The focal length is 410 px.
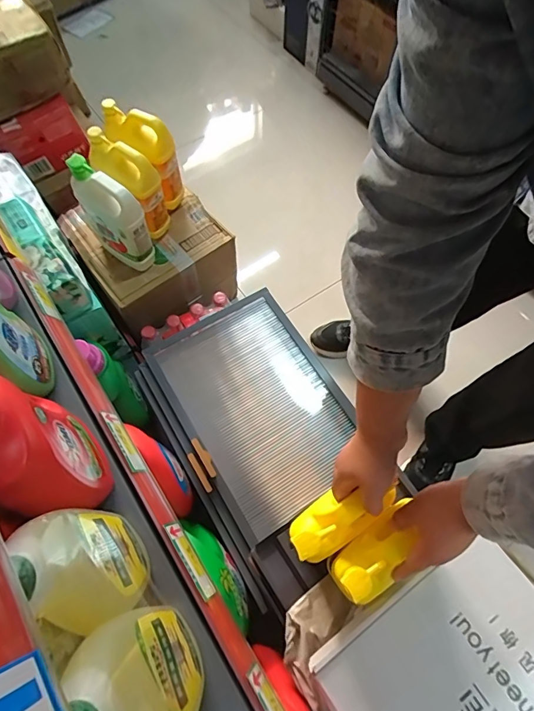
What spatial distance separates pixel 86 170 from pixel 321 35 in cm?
130.5

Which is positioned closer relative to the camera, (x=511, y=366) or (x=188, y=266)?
(x=511, y=366)

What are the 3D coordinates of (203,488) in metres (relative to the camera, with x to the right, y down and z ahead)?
(-0.116, 0.240, 0.741)

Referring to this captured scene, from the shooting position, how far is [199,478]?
74.9 cm

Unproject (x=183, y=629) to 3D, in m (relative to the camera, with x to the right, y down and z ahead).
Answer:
(-0.079, 0.259, 0.388)

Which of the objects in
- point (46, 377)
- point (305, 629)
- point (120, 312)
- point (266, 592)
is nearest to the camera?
point (46, 377)

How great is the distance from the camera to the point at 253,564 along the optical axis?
0.695m

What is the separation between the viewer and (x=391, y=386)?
39.0 cm

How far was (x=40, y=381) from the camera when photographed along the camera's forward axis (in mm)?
487

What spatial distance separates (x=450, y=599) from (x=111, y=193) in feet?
2.856

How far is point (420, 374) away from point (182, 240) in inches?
30.80

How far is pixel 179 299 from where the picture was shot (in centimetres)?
106.5

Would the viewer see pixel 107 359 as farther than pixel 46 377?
Yes

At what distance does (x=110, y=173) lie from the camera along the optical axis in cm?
84.1

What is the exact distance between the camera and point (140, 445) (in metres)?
0.679

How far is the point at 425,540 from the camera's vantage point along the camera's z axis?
1.440ft

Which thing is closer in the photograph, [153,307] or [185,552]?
[185,552]

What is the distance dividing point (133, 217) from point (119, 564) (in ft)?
2.134

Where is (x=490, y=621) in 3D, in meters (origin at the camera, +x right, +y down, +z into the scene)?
(0.301, 0.359, 0.552)

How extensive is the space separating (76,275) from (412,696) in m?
0.809

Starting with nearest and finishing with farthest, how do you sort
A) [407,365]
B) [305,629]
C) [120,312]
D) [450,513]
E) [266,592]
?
1. [407,365]
2. [450,513]
3. [305,629]
4. [266,592]
5. [120,312]

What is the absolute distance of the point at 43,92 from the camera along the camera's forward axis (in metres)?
1.136

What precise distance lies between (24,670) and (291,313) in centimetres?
118.1
